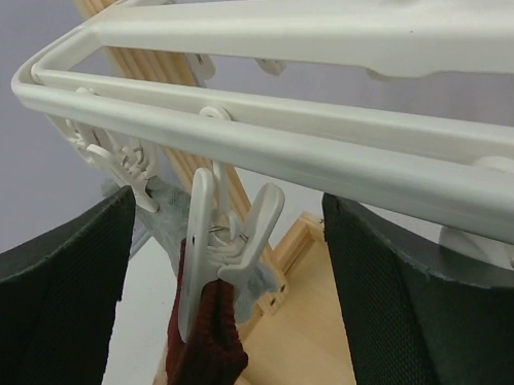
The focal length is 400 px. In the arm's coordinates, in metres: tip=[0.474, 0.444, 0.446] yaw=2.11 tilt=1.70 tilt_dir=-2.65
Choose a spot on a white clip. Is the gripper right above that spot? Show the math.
White clip: at (229, 240)
Spot straight below the gripper: (226, 194)
Gap right in the picture ≈ -0.003 m
Gap up in the picture ≈ -0.012 m
Picture right, in the arm's axes = (cos(yaw), sin(yaw)) = (cos(2.11), sin(2.11)) = (-0.513, 0.858)
Picture up, in the arm's axes = (-sin(yaw), cos(yaw)) = (-0.858, -0.513)
Move = gap right × picture right + gap up × picture up = -0.003 × (-0.513, 0.858) + (-0.012) × (-0.858, -0.513) = (0.012, 0.004) m
New position = tip + move = (0.474, 0.444) + (0.012, 0.004) = (0.486, 0.448) m
Length of the move = √(0.012² + 0.004²) = 0.013 m
Lined up (within 0.02 m)? 0.013 < 0.02, so yes
